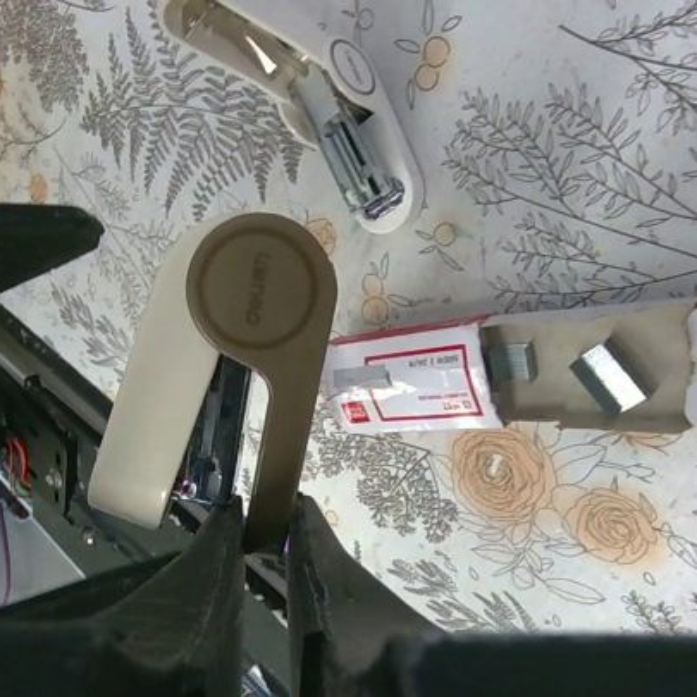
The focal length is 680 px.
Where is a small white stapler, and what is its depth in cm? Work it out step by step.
Position in the image: (320, 78)
Edges: (282, 119), (355, 46)
Size in pixels = √((355 - 282)² + (119 - 46)²) = 103 px
Physical size ≈ 3.6 cm
Distance = focal length · physical size / size in pixels = 680 · 3.6 / 103 = 23.8 cm
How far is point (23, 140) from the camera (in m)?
0.405
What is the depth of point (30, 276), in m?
0.160
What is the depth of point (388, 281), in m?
0.256
